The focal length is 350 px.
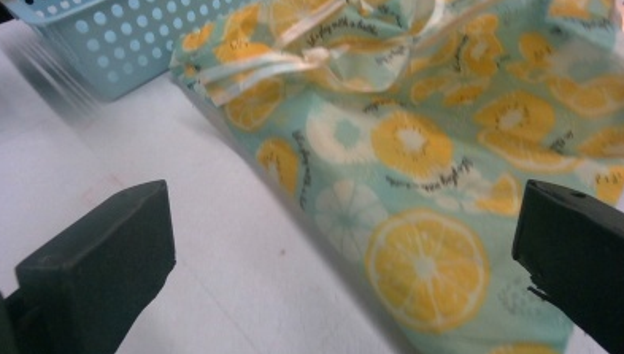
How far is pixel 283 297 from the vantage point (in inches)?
7.34

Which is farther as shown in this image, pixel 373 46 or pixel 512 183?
pixel 373 46

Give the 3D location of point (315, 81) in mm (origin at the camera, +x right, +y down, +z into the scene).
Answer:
(2, -57, 207)

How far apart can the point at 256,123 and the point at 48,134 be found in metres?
0.200

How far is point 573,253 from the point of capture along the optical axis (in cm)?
7.3

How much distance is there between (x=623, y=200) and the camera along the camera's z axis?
8.17 inches

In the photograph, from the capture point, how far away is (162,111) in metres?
0.295

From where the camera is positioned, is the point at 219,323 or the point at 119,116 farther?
the point at 119,116

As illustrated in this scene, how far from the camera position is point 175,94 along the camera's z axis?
1.009 ft

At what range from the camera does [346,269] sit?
0.629 feet

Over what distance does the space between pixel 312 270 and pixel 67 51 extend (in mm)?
254

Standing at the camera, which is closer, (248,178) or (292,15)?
(292,15)

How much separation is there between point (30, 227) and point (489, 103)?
30.3 cm

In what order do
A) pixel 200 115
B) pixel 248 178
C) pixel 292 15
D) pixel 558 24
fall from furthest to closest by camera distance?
pixel 200 115, pixel 248 178, pixel 292 15, pixel 558 24

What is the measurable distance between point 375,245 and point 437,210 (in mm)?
34

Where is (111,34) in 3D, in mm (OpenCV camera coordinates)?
(-163, -117, 277)

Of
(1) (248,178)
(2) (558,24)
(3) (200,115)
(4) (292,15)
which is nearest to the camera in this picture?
(2) (558,24)

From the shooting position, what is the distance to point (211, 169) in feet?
0.815

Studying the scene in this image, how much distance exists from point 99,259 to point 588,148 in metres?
0.228

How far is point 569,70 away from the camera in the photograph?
0.178 metres

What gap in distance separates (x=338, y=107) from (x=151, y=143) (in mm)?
158

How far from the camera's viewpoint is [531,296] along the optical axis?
14.3 centimetres

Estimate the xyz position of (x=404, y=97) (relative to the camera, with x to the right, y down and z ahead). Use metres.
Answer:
(0.055, -0.048, 0.207)
